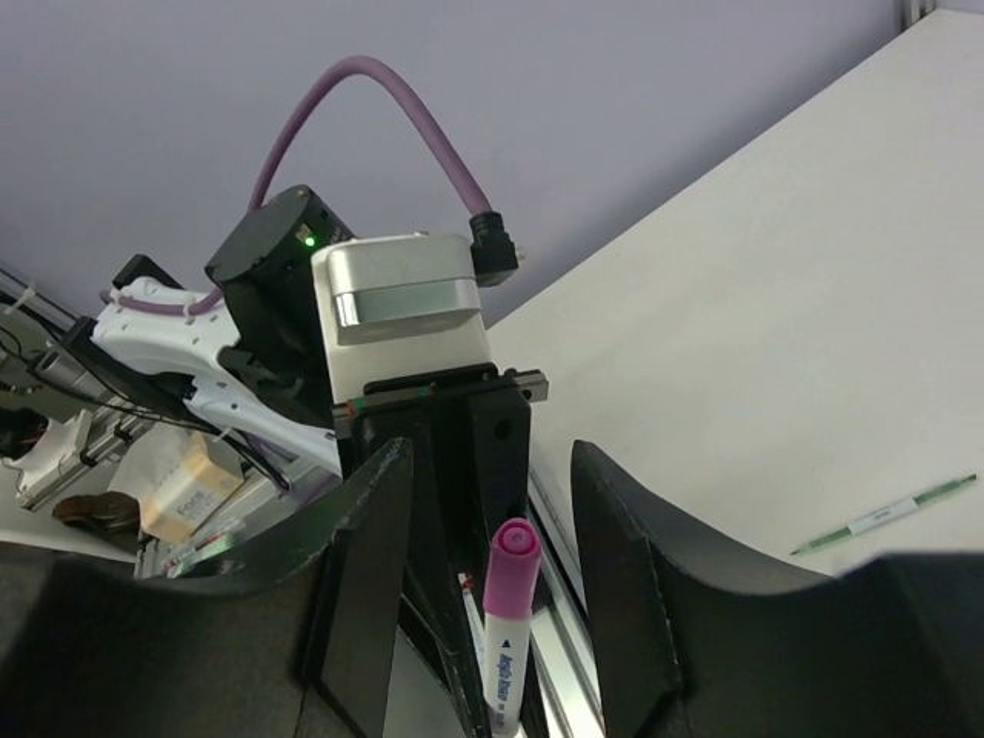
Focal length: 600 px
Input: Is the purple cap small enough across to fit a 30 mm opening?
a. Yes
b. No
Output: a. Yes
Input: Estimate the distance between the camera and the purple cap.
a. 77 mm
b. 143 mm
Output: b. 143 mm
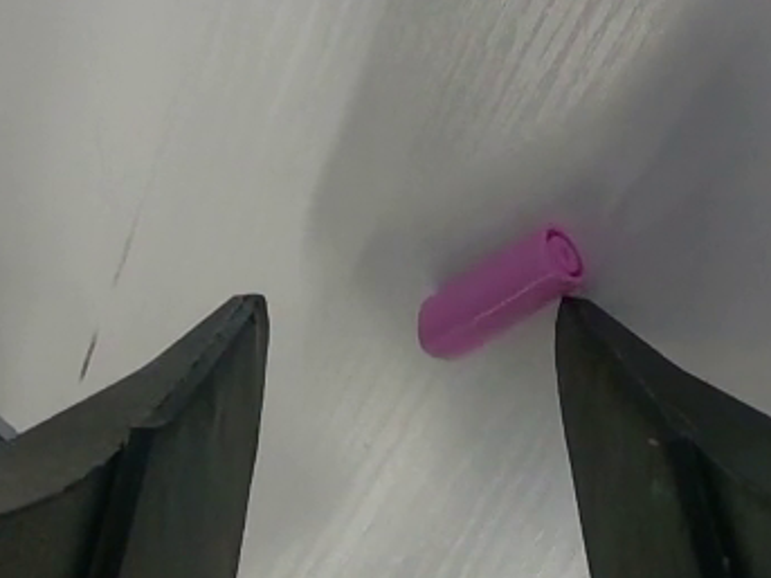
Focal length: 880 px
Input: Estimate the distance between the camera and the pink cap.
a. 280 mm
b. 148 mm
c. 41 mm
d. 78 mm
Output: b. 148 mm
